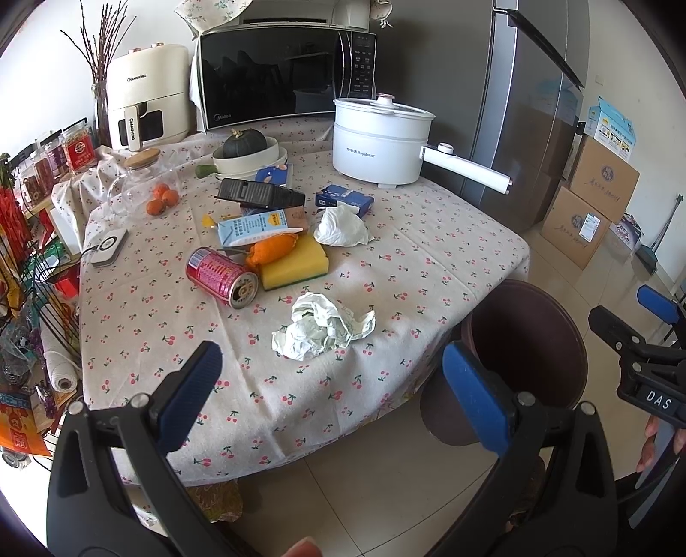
Assess if pixel (x=258, y=99) is at a larger distance from the camera than pixel (x=283, y=441).
yes
Which lies at a shorter distance from the camera: pixel (x=404, y=99) or pixel (x=174, y=180)?
pixel (x=174, y=180)
Range to pixel (x=386, y=148) (millimeters)? Digits only.
488
I need the actual distance from pixel (x=404, y=99) to pixel (x=258, y=99), not the on-screen one. In millimeters, please. Digits only.
488
I'm checking: pixel (x=272, y=104) further than 1000 millimeters from the camera?
no
How far off is pixel (x=386, y=148) from pixel (x=272, y=104) (millimeters)? Digits only.
301
Give an estimate of the distance between pixel (x=174, y=180) and pixel (x=287, y=62). In millimeters, please. Digits only.
387
How much distance separates the camera from pixel (x=287, y=62) (millimeters)? Digits only.
473
